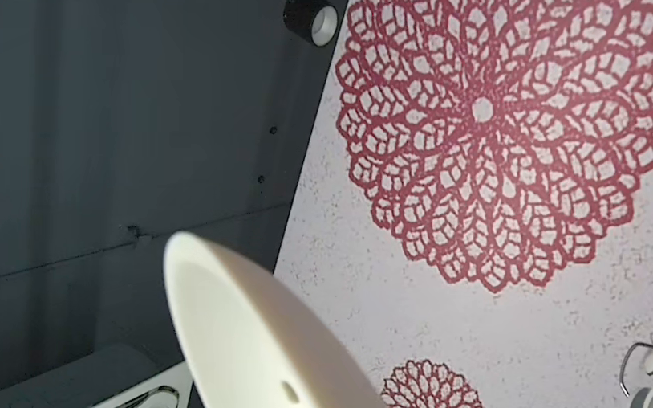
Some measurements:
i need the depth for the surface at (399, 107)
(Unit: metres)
Around 0.649 metres.
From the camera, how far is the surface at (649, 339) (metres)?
I'd estimate 0.500 metres.
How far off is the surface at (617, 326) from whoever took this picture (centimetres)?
The surface at (617, 326) sits about 52.1 centimetres away.
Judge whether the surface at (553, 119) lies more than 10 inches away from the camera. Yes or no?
yes
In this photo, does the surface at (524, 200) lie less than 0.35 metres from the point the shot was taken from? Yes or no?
no
